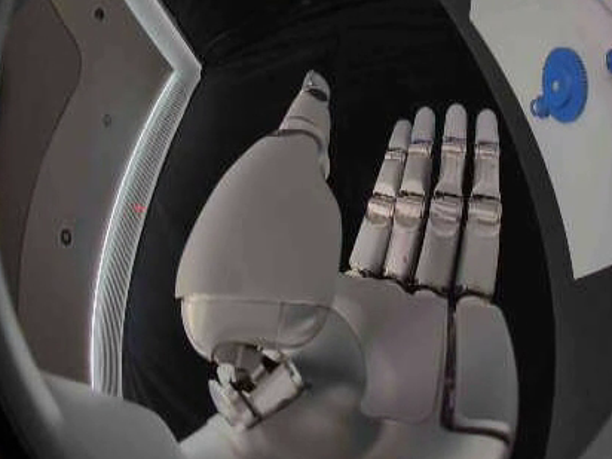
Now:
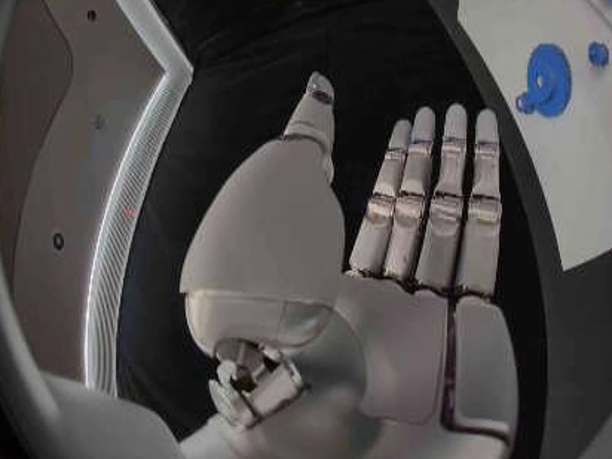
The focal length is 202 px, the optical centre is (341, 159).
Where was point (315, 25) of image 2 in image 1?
[324, 24]
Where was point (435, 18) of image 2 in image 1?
[445, 17]
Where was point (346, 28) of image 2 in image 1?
[355, 27]
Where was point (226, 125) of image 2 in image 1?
[234, 123]
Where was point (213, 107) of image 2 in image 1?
[221, 105]
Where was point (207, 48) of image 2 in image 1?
[215, 46]
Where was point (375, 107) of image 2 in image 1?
[384, 107]
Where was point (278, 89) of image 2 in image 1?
[286, 88]
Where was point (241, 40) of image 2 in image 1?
[249, 39]
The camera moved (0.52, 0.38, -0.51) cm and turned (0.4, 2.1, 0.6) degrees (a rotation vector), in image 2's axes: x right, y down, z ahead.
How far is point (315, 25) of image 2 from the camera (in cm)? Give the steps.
In image 1: (324, 24)
Lens distortion: too large to triangulate
Depth by eye ~ 121.8 cm
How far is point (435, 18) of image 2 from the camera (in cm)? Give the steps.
In image 1: (445, 17)
Lens distortion: too large to triangulate
Depth by eye ~ 95.7 cm
